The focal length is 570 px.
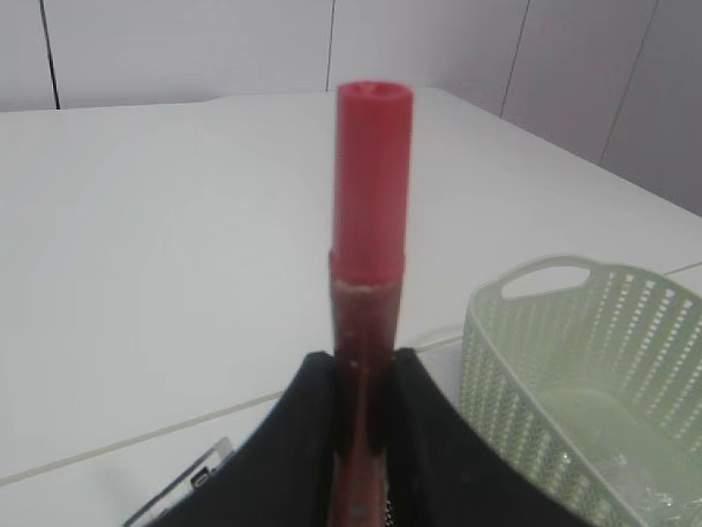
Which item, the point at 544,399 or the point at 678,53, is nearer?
the point at 544,399

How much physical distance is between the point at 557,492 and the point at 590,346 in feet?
0.516

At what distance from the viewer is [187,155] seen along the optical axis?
65.5 cm

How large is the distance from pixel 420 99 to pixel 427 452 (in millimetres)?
913

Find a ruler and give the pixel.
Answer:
(178, 490)

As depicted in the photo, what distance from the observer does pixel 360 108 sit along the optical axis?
0.285ft

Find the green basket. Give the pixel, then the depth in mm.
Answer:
(535,331), 362 mm

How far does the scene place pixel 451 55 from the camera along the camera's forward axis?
100.7cm

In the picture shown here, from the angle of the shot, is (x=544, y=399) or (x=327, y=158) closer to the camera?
(x=544, y=399)

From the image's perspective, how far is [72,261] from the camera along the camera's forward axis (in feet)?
1.494

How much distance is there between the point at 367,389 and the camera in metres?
0.109

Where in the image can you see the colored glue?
(374, 181)

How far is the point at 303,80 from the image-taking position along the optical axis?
90.6 centimetres

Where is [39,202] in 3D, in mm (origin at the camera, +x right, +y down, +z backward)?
(-288, -57, -529)

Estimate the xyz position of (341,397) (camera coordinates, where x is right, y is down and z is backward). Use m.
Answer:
(-0.002, 0.026, -0.110)

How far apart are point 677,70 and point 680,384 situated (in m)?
1.028

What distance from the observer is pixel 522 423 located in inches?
10.32

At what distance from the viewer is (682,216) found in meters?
0.654

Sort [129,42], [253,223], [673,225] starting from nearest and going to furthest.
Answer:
[253,223], [673,225], [129,42]

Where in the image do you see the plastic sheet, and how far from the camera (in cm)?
(639,481), 30.7 cm

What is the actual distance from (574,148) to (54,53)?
103.9cm
